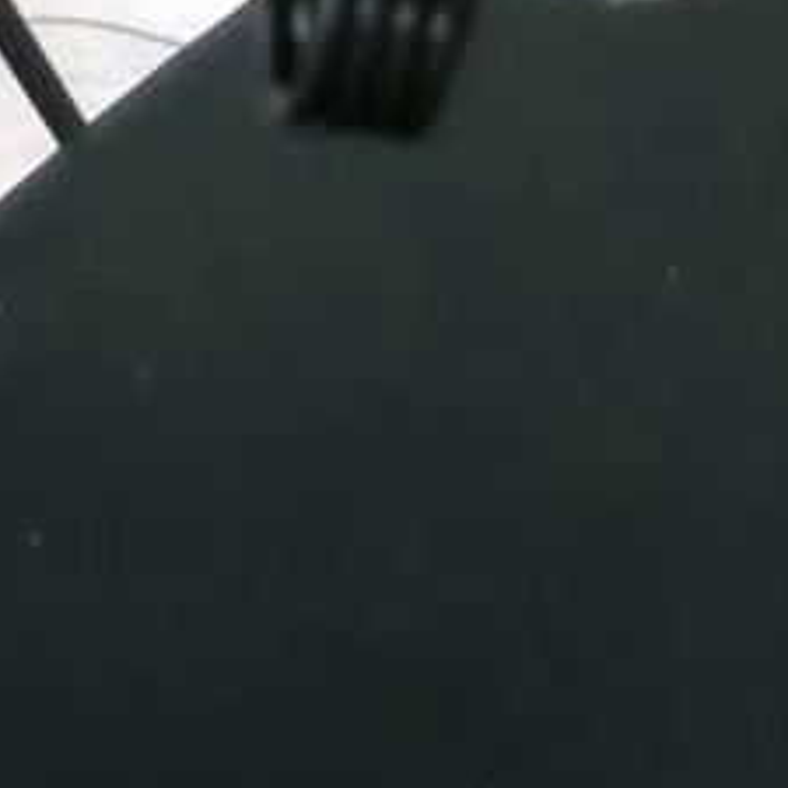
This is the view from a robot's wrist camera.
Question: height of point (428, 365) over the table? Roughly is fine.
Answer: 0 inches.

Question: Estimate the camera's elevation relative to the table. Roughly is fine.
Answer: 11 inches.

